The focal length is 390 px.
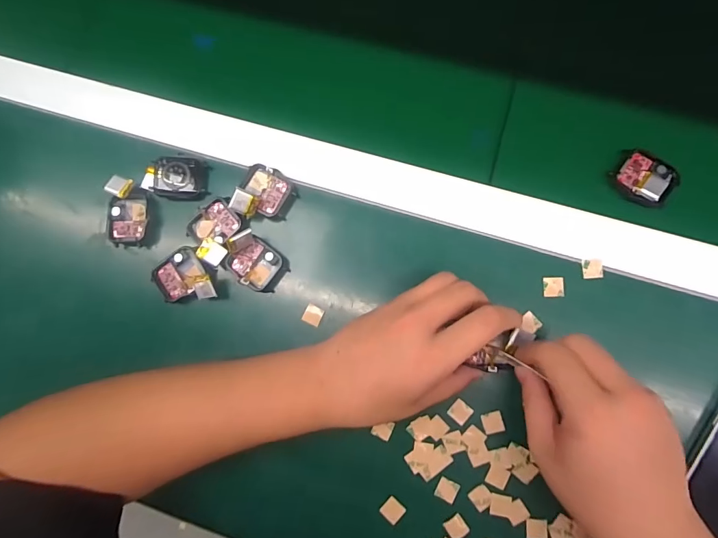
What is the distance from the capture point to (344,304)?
330 mm

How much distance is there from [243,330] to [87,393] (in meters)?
0.117

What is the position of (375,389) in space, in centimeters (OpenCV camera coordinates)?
(1.1, 7.8, 25.3)

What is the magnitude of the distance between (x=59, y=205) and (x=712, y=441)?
729mm

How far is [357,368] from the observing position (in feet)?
0.861

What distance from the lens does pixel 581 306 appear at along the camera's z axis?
495mm

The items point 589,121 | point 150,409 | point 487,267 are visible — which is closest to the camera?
point 150,409

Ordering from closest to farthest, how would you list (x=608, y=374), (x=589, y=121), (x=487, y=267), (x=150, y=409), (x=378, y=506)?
(x=608, y=374) < (x=150, y=409) < (x=378, y=506) < (x=589, y=121) < (x=487, y=267)

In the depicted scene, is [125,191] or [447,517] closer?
[447,517]

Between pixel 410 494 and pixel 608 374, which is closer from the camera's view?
pixel 608 374

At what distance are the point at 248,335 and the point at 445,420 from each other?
7.03 inches

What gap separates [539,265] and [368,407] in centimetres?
36.8

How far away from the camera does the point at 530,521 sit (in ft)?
0.992

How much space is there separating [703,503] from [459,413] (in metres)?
0.181

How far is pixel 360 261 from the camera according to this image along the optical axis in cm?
53.7

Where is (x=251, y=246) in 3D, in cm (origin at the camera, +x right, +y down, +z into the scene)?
(-9.0, -1.9, 33.1)

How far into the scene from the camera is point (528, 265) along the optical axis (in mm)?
530

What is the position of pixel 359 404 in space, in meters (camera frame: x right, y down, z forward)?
(0.000, 0.088, 0.256)

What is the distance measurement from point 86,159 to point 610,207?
0.675 meters

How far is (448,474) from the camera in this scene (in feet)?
1.018

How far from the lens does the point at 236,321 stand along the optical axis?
341 millimetres

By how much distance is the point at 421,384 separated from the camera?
245 millimetres
